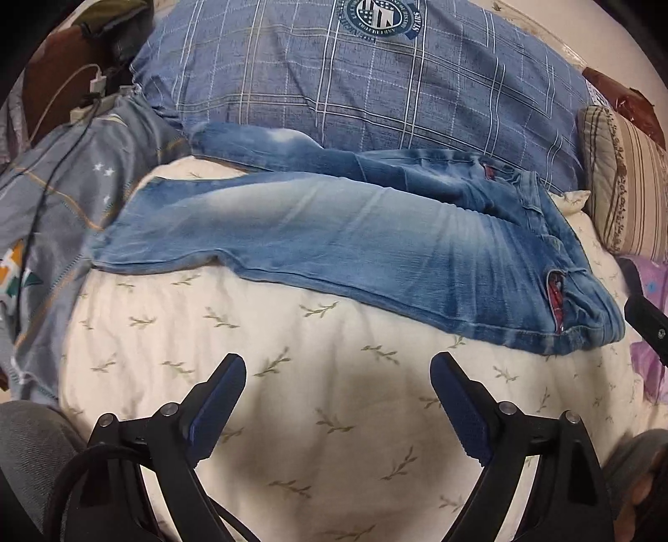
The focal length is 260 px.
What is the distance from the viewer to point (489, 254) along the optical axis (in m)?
0.21

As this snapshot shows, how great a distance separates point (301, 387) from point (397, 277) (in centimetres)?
10.7

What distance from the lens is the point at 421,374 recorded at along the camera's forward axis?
152 millimetres

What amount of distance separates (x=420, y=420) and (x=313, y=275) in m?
0.12

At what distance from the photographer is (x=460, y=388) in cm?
8.1

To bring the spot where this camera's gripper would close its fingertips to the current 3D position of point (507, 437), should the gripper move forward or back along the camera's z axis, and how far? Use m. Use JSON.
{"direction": "back", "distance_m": 0.077}

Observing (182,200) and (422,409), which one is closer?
(422,409)

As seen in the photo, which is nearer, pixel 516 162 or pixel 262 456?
pixel 262 456

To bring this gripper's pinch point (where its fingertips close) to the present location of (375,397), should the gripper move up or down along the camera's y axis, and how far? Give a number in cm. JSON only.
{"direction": "down", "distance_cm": 3.2}

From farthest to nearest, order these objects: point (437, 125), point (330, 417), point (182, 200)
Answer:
point (437, 125) → point (182, 200) → point (330, 417)

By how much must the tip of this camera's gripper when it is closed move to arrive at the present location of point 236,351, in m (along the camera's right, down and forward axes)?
(-0.060, 0.007, 0.015)

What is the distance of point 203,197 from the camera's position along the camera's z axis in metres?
0.20

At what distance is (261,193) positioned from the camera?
20.5cm

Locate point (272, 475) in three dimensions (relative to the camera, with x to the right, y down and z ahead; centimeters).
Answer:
(-3.3, 9.8, 10.1)

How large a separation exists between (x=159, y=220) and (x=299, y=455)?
0.748ft

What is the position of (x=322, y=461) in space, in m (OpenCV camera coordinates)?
(-0.007, 0.093, 0.111)

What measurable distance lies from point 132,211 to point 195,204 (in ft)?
0.31

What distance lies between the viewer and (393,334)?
0.551 ft

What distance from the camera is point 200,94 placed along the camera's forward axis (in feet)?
1.03

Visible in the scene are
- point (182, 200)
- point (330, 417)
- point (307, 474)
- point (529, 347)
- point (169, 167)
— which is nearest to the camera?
point (307, 474)

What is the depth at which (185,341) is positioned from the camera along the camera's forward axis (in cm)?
14.3

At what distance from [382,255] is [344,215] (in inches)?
1.80

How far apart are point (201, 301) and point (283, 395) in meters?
0.09

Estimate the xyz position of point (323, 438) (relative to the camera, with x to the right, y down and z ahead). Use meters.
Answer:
(-0.007, 0.082, 0.119)

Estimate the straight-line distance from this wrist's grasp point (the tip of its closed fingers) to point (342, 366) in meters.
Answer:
0.02

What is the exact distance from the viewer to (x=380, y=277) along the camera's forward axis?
19.1 cm
